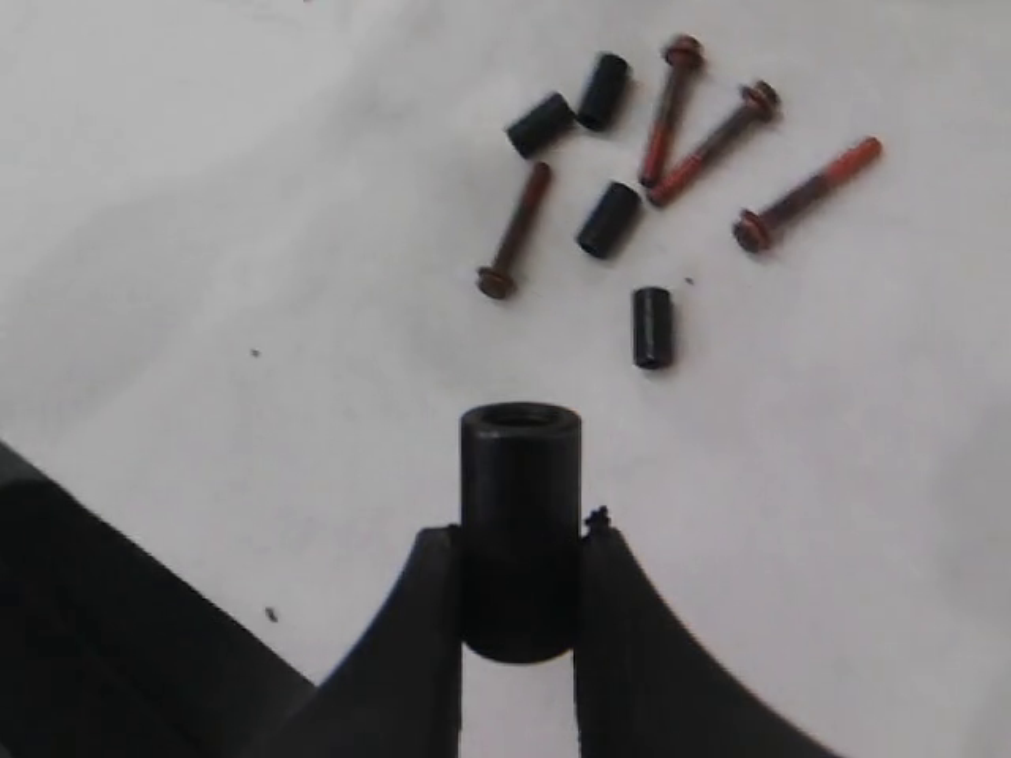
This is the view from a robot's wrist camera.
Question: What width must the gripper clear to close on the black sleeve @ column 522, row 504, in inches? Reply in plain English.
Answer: In reality, the black sleeve @ column 522, row 504 is 0.7 in wide.

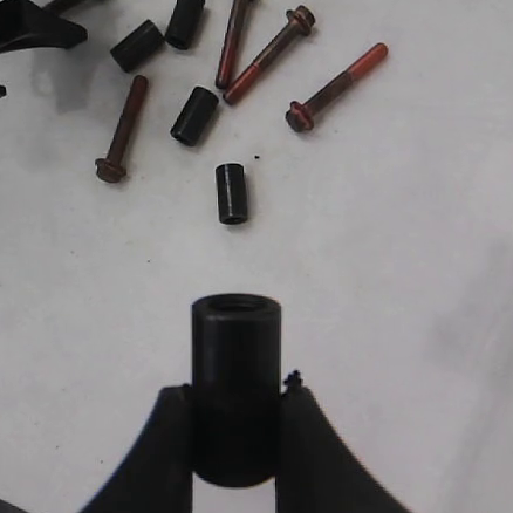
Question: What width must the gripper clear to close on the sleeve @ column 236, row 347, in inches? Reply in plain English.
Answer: In reality, the sleeve @ column 236, row 347 is 0.7 in wide.

